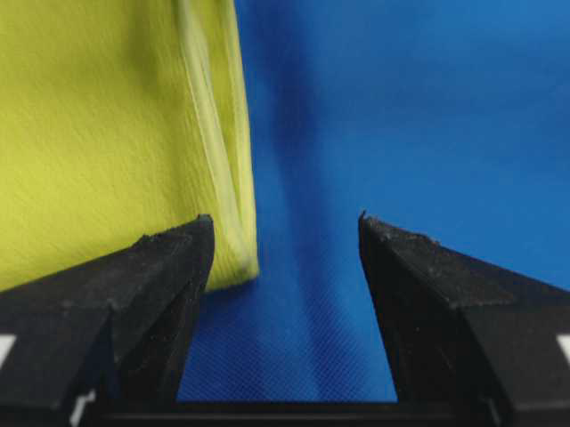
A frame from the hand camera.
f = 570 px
Q1. Compute the depth of pixel x=103, y=46 in camera coordinates.
A. 43.3 centimetres
B. 20.1 centimetres
C. 9.3 centimetres
A1. B. 20.1 centimetres

Q2. Which is farther from the spot the photo was taken from, pixel x=494, y=73 or pixel x=69, y=148?
A. pixel x=69, y=148
B. pixel x=494, y=73
A2. B. pixel x=494, y=73

Q3. Pixel x=103, y=46 is how far from pixel x=226, y=319?
A. 10.6 centimetres
B. 6.8 centimetres
A3. A. 10.6 centimetres

Q4. Quick one: depth of pixel x=417, y=230?
A. 2.2 centimetres
B. 9.8 centimetres
C. 4.6 centimetres
D. 20.6 centimetres
A4. D. 20.6 centimetres

Q5. Quick one: depth of pixel x=226, y=319?
A. 19.6 centimetres
B. 9.6 centimetres
C. 4.7 centimetres
D. 2.3 centimetres
A5. A. 19.6 centimetres

Q6. Determine the distance from pixel x=69, y=148 to pixel x=417, y=230.
A. 12.6 centimetres
B. 5.8 centimetres
A6. A. 12.6 centimetres

Q7. Guess how far pixel x=485, y=183 is from the lens.
A. 21.1 centimetres
B. 46.0 centimetres
A7. A. 21.1 centimetres

